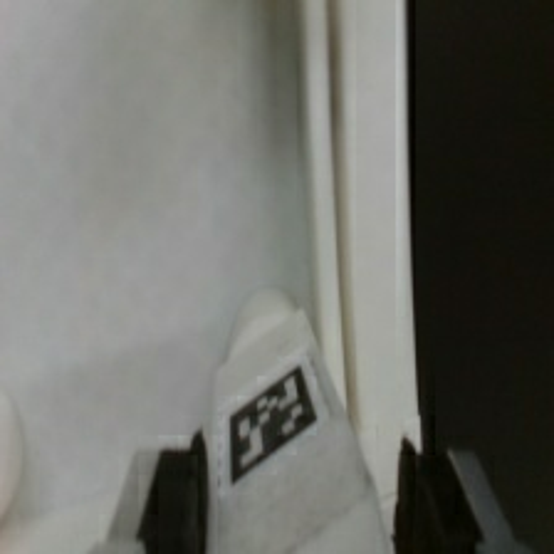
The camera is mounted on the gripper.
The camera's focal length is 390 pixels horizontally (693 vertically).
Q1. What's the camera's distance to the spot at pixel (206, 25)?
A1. About 145 millimetres from the camera.

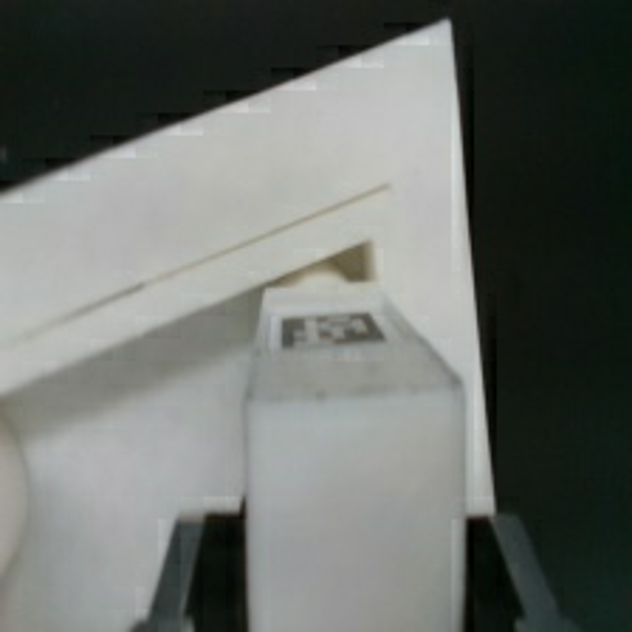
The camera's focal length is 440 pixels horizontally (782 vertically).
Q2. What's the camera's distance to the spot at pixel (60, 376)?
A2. About 149 millimetres from the camera.

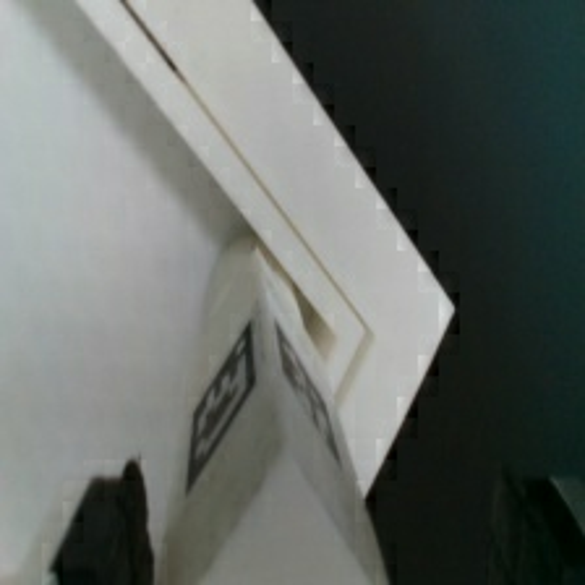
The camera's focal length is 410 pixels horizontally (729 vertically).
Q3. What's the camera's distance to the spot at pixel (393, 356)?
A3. About 137 millimetres from the camera.

